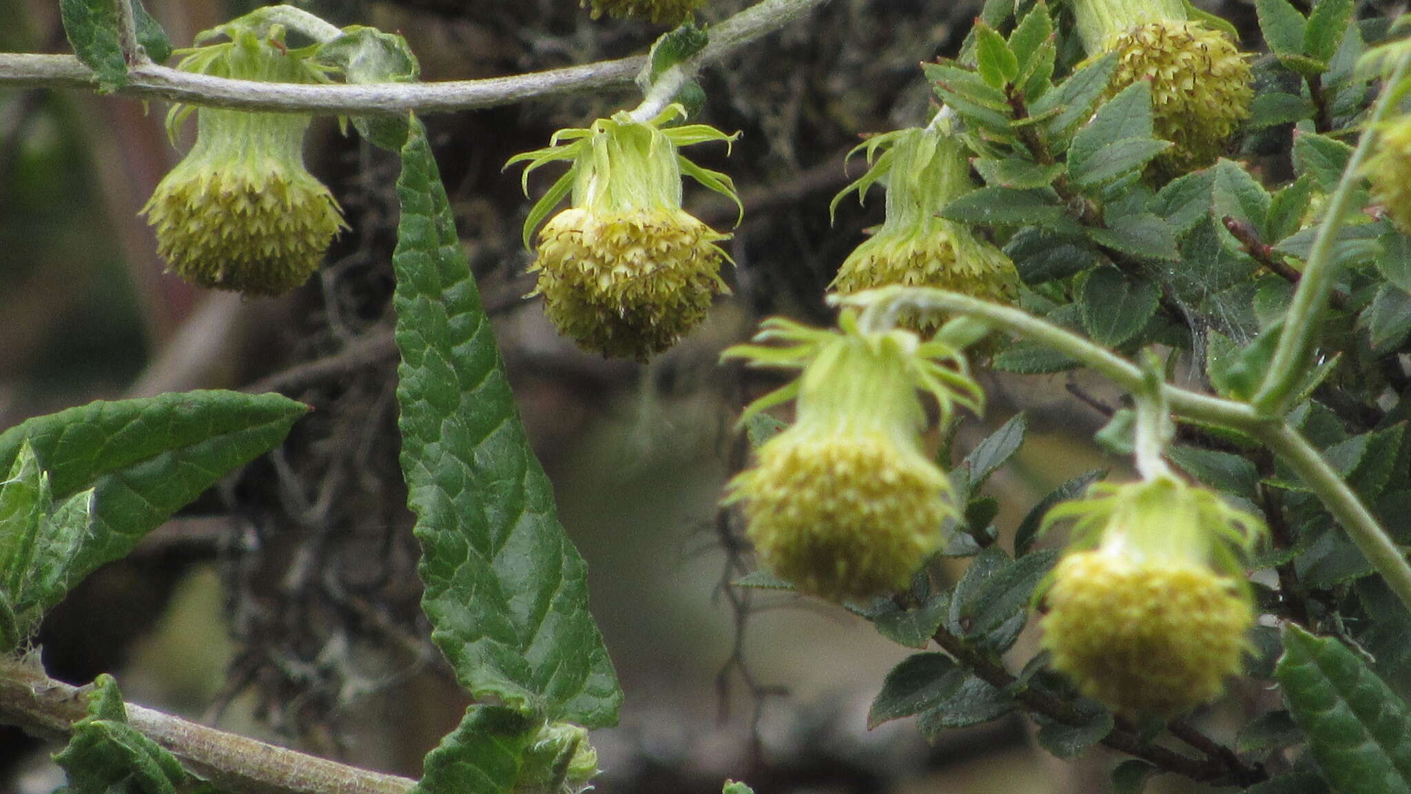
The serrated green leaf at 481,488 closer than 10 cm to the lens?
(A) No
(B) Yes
A
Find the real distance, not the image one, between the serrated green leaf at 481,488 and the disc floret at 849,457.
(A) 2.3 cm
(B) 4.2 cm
B
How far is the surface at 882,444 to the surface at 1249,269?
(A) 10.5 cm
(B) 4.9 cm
B
